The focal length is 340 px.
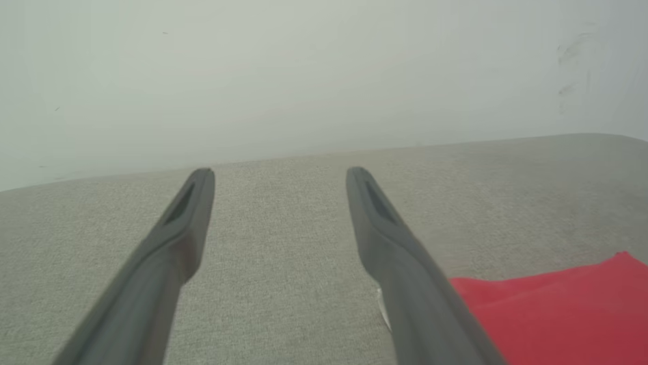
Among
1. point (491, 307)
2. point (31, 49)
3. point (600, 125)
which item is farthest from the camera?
point (600, 125)

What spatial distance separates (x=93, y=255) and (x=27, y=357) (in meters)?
0.098

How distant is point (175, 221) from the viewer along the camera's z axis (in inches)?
3.27

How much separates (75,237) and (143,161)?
1.123 ft

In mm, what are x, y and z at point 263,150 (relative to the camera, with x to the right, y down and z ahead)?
(-123, -65, 669)

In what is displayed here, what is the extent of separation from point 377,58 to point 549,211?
1.300 ft

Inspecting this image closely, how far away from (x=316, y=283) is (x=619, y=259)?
26.1 cm

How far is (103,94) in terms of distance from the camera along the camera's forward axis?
0.541 m

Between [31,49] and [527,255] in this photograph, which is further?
[31,49]

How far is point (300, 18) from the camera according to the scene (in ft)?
1.822

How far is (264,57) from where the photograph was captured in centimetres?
57.4

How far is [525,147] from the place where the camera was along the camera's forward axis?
0.528 m

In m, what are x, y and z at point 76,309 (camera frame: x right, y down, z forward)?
(-0.188, 0.097, 0.242)

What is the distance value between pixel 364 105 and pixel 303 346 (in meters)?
0.528

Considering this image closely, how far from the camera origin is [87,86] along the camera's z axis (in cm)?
52.6

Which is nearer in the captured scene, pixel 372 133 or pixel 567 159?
pixel 567 159

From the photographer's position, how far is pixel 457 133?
0.777 meters

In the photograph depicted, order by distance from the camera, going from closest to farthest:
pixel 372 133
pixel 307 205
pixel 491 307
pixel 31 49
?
pixel 491 307
pixel 307 205
pixel 31 49
pixel 372 133

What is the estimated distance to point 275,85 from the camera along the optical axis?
23.89 inches

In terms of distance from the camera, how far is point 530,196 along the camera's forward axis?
1.288ft

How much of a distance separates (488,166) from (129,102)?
584 millimetres

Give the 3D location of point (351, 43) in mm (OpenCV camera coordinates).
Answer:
(50, -256, 602)

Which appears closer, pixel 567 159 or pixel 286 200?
pixel 286 200
